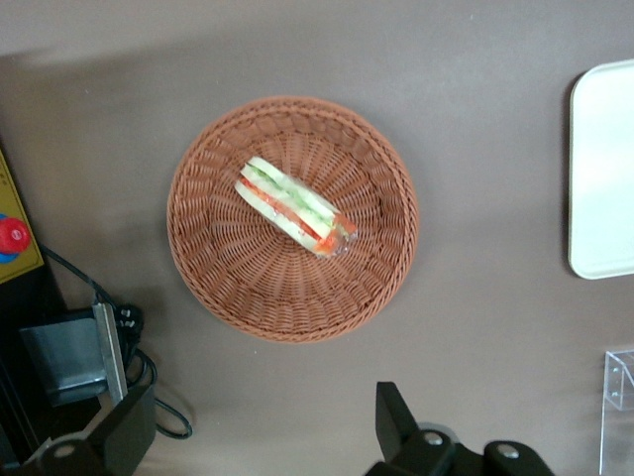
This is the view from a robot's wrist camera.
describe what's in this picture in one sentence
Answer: a wrapped sandwich sits in a round brown woven basket on a grey surface, with a white tray to the right, a red button on a yellow panel and some black cables to the left, and black gripper parts along the bottom.
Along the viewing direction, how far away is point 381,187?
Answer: 18.4 in.
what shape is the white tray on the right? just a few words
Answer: rectangular with rounded corners
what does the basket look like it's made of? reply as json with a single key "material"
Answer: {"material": "wicker"}
